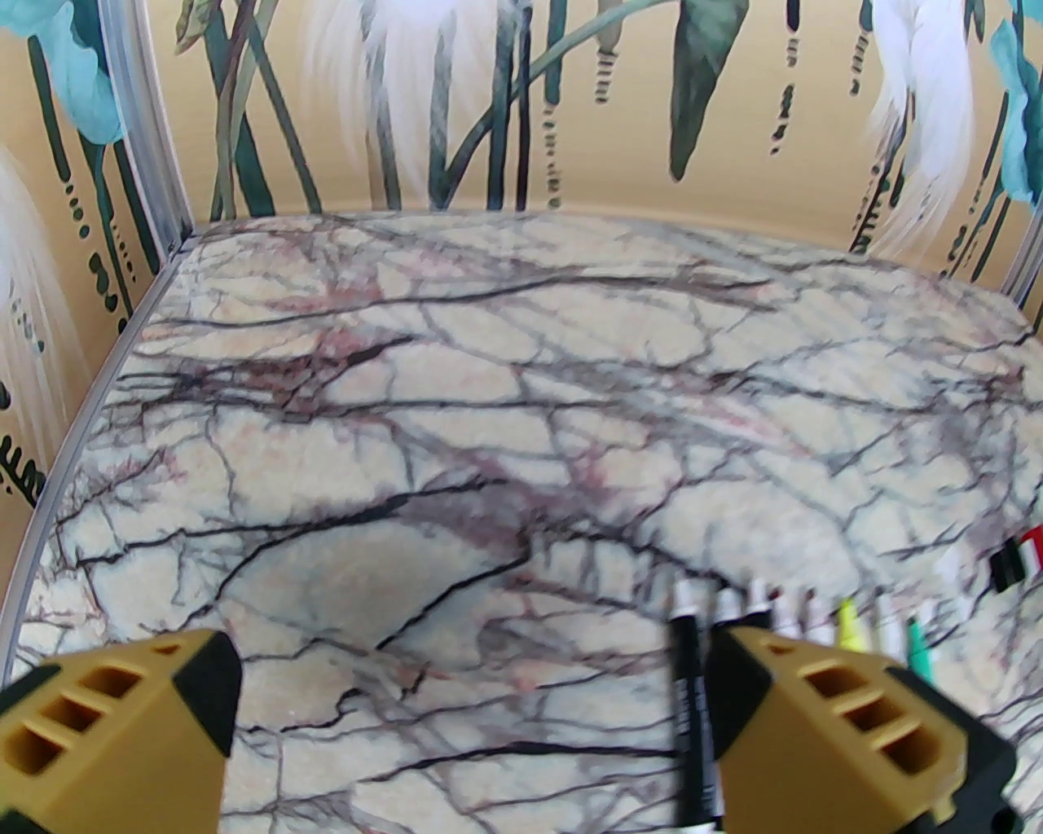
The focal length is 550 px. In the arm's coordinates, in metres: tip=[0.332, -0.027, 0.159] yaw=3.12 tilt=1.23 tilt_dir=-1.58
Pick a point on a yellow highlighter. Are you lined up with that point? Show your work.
Yellow highlighter: at (849, 629)
Spot straight below the gripper: (458, 741)
Error right in the picture: about 0.206 m
Error up in the picture: about 0.021 m
Picture right, in the arm's axes = (cos(yaw), sin(yaw)) = (cos(3.12), sin(3.12)) = (-1.000, 0.022)
Picture up, in the arm's axes = (-sin(yaw), cos(yaw)) = (-0.022, -1.000)
Move = error right * picture right + error up * picture up = 0.206 * (-1.000, 0.022) + 0.021 * (-0.022, -1.000) = (-0.206, -0.016) m
Goal = tip + move = (0.332, -0.027) + (-0.206, -0.016) = (0.126, -0.043) m
Distance to move = sqrt((-0.206)^2 + (-0.016)^2) = 0.207 m
Lined up (within 0.02 m)? 0.207 >= 0.02, so no
